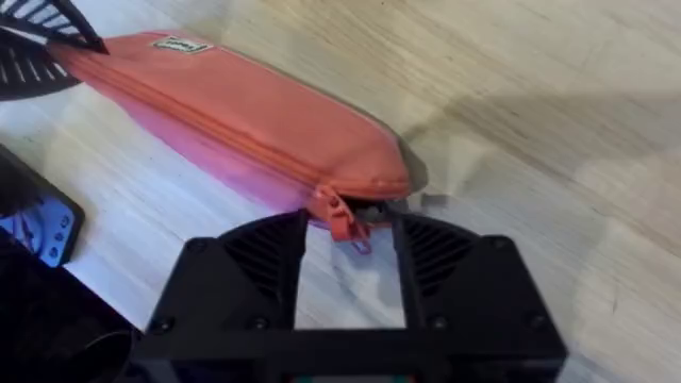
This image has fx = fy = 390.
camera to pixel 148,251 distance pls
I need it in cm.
35 centimetres
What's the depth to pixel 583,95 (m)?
0.23 metres
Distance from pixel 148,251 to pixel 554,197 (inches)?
13 inches
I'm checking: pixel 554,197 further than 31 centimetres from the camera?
Nope
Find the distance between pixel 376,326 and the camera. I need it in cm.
30 centimetres
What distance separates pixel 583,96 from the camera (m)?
0.23 metres
